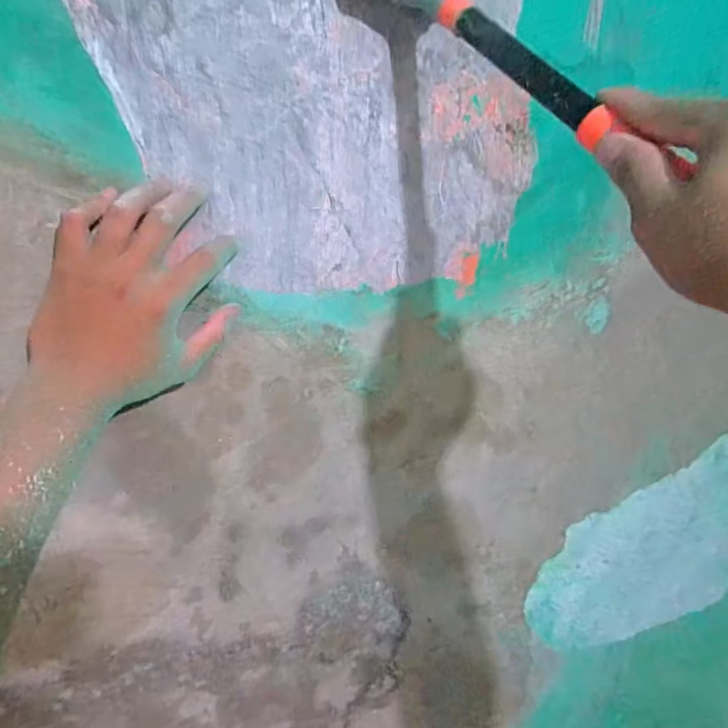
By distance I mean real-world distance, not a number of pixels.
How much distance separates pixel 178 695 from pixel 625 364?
55.8 centimetres

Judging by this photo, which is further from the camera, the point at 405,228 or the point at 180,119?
the point at 405,228

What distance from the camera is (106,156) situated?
13.16 inches

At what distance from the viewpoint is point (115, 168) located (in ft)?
1.11

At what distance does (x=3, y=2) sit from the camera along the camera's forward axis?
29.0 centimetres

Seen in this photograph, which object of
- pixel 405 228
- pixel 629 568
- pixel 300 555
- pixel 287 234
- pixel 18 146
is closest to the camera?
pixel 18 146

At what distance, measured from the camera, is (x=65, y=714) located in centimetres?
43.7

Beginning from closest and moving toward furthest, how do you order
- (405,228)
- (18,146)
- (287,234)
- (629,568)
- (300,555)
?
(18,146) → (287,234) → (405,228) → (300,555) → (629,568)

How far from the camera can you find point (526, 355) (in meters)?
0.53

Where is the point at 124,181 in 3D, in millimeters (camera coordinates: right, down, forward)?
(-161, -123, 341)

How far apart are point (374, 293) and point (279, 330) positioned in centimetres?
8.8

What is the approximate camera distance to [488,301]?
0.49 meters

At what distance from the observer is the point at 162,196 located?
0.32 m

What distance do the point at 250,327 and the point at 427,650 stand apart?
1.349ft

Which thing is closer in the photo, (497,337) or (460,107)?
(460,107)

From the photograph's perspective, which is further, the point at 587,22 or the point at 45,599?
the point at 587,22

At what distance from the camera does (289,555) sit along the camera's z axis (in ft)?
1.59

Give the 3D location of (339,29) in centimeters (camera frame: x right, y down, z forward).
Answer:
(-1.8, -24.2, 36.7)

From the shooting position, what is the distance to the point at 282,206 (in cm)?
39.1

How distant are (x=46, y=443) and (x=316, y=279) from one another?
0.22 metres

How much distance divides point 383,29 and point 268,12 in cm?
8.6

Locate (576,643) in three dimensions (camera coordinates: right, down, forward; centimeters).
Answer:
(26.6, 35.1, 69.1)

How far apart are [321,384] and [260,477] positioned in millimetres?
95
